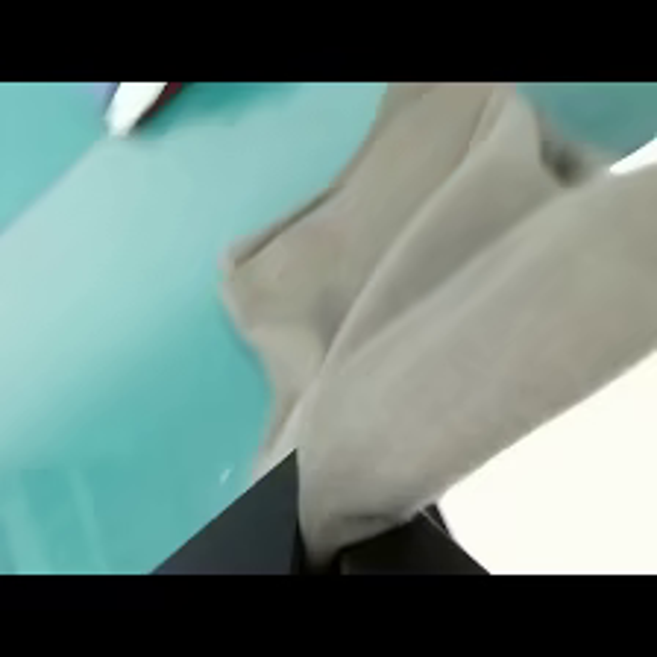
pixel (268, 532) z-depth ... 117 mm
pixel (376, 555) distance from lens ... 110 mm
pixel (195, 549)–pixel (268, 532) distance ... 13 mm
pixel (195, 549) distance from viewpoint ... 113 mm
